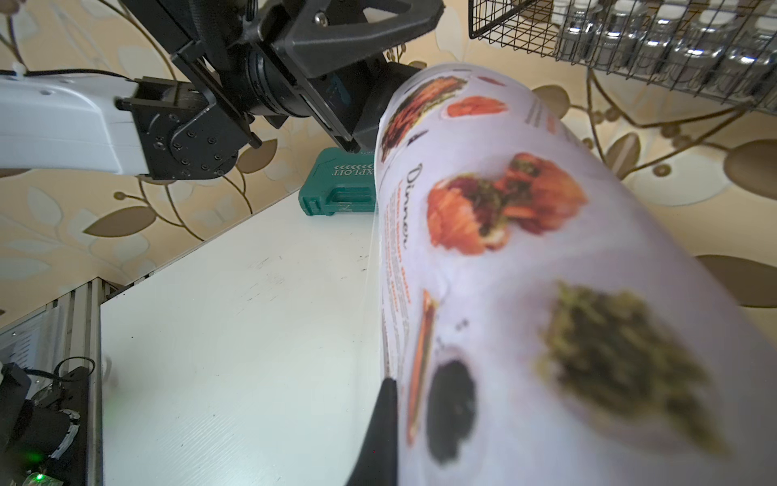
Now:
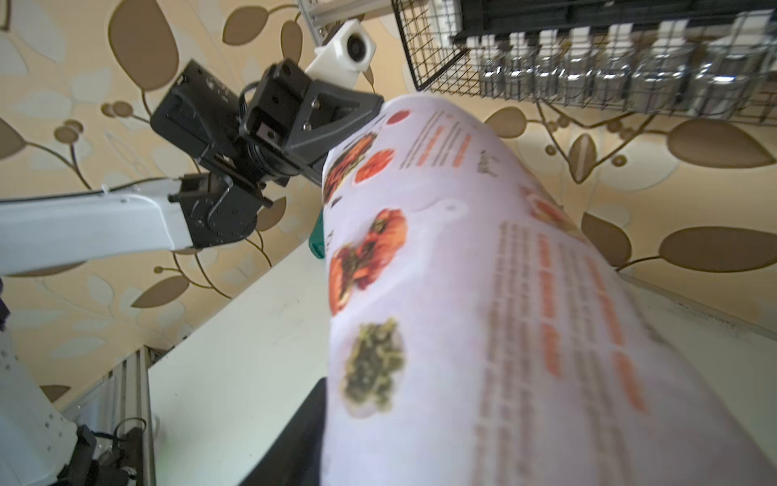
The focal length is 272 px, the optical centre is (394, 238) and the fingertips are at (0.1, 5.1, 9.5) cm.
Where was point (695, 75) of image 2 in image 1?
out of view
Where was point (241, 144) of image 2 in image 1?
[237, 55]
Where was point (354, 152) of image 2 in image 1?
[430, 91]
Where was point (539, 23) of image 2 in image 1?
out of view
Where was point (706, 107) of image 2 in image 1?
out of view
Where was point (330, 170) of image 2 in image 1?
[396, 113]
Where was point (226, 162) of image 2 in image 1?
[209, 72]
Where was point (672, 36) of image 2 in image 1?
out of view
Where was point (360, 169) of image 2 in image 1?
[452, 105]
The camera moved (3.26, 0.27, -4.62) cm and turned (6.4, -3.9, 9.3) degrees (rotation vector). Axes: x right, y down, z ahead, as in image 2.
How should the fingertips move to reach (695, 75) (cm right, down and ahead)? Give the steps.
Match in image 1: out of view, so can't triangulate
Depth by eye ~ 16.2 cm
Right of the camera ~ 18.0 cm
Down from the camera ~ -9.0 cm
Offset = (right, down, depth) - fingertips = (18.0, -9.0, 16.2) - (0.1, 5.1, 9.5) = (17.9, -14.1, 6.7) cm
Between the fingers? no
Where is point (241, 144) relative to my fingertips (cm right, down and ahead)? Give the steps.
Match in image 1: (237, 55)
Lens distortion: small, but non-square pixels can throw off triangulation
Depth by eye ~ 23.9 cm
Right of the camera ~ -13.5 cm
Down from the camera ~ -7.7 cm
Offset = (right, down, depth) - fingertips = (-13.5, -7.7, 23.9) - (0.1, 5.1, 9.5) = (-13.6, -12.8, 14.4) cm
Between the fingers? no
